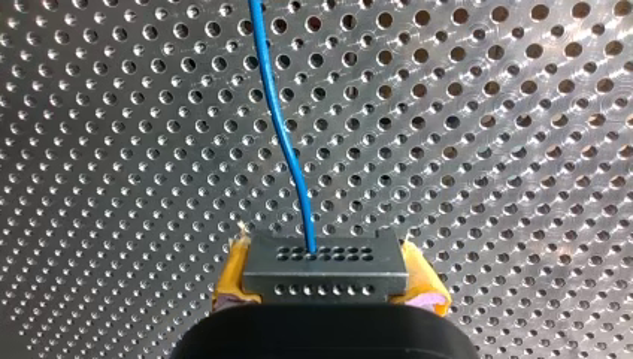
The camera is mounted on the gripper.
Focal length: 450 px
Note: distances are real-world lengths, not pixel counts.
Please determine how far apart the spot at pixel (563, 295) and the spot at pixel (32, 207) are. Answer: around 16.1 in
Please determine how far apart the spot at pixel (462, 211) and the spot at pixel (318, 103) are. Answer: around 4.7 in
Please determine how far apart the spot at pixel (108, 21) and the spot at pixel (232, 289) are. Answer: around 8.8 in
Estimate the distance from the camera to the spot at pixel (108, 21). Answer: around 10.8 in
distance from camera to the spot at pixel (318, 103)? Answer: around 11.0 in
